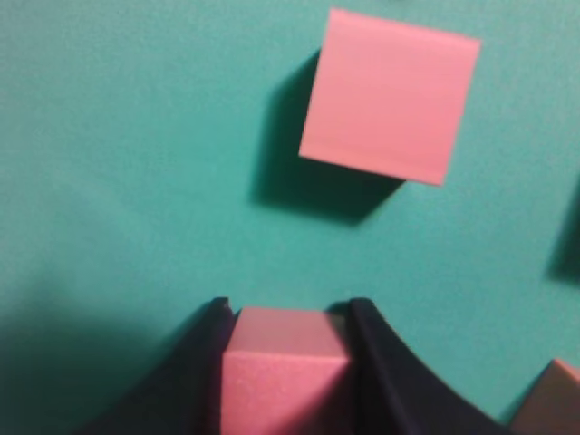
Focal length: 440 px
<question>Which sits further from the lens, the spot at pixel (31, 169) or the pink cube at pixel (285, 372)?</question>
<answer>The spot at pixel (31, 169).</answer>
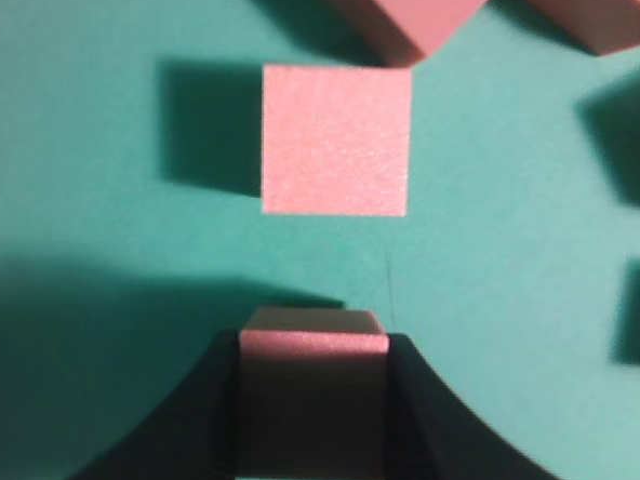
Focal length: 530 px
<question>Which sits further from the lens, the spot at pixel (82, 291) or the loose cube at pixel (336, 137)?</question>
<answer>The spot at pixel (82, 291).</answer>
